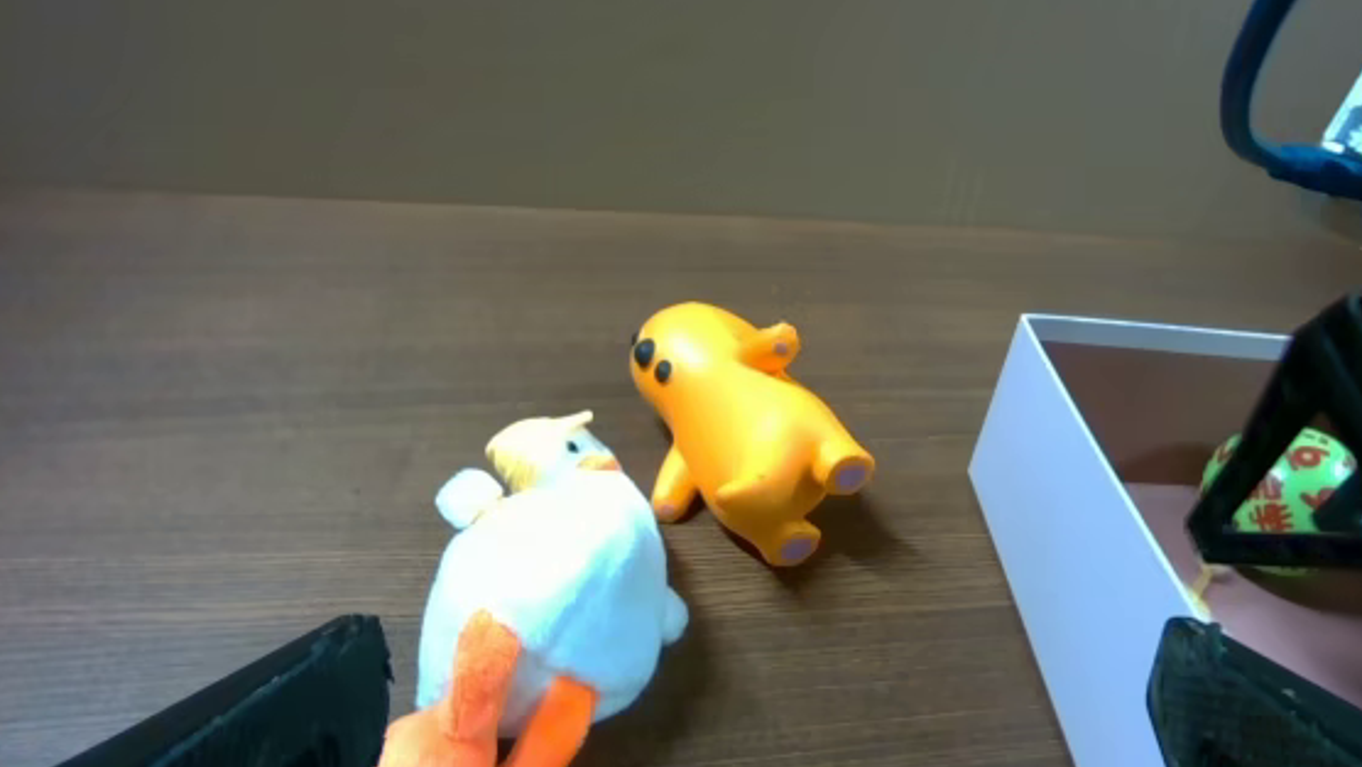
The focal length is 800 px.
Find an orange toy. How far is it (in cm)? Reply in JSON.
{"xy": [763, 454], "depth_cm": 30.6}
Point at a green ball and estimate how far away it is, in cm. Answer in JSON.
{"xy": [1314, 466], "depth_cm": 32.3}
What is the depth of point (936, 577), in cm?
33.6
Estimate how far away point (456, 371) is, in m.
0.417
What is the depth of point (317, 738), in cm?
8.1
